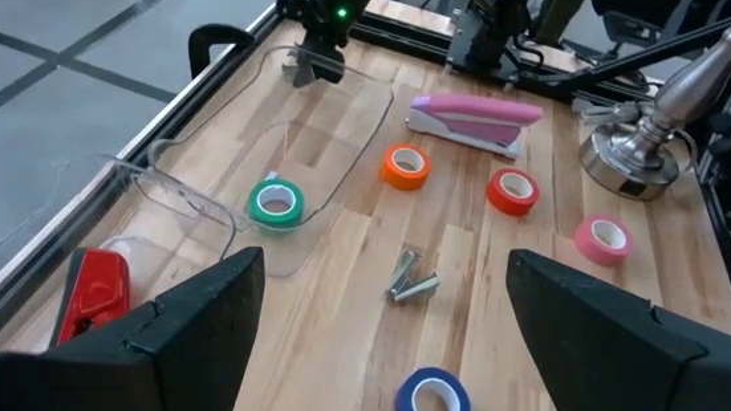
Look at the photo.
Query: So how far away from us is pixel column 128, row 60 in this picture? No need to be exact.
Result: Roughly 198 cm
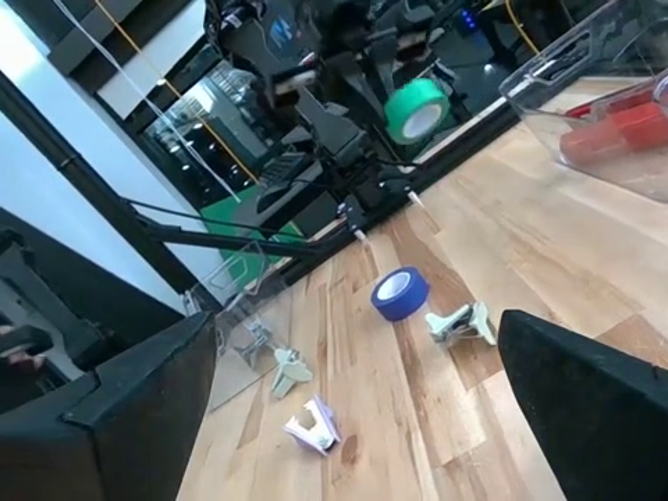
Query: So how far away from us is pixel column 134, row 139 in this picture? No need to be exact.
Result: Roughly 349 cm
